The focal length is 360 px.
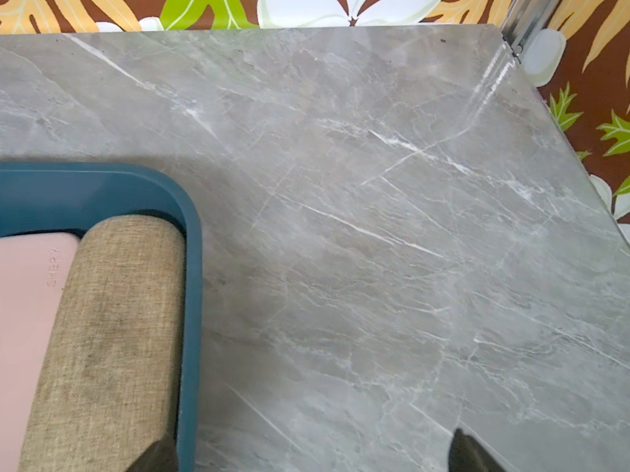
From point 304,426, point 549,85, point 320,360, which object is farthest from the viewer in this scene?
point 549,85

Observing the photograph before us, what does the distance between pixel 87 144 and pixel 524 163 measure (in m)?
0.41

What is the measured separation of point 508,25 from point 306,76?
0.997ft

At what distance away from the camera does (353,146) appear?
0.34 meters

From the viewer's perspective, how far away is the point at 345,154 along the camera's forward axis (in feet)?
1.11

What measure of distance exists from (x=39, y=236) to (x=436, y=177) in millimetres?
316

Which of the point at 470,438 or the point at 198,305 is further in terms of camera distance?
the point at 198,305

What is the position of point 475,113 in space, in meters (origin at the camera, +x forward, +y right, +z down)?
(0.384, 0.167, -0.117)

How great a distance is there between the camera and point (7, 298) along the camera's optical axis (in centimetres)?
20.6

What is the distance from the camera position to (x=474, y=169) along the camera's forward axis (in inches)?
13.67

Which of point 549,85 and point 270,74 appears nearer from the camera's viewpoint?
point 270,74

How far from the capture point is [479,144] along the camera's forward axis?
364 millimetres

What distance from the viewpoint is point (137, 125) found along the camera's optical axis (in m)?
0.33

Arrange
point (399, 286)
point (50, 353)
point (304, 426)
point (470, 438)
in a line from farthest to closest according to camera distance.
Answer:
1. point (399, 286)
2. point (304, 426)
3. point (50, 353)
4. point (470, 438)

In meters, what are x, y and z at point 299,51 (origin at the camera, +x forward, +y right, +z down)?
(0.401, -0.017, -0.187)

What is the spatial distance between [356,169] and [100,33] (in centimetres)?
30.2

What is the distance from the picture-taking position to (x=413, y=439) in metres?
0.23

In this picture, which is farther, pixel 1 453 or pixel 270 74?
pixel 270 74

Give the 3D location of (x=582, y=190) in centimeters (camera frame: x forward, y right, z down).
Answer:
(35.0, 25.4, -4.0)

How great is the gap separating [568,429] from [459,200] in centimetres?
18.1

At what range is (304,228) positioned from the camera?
295mm

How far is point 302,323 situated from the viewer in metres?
0.26

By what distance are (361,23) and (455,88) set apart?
0.491ft
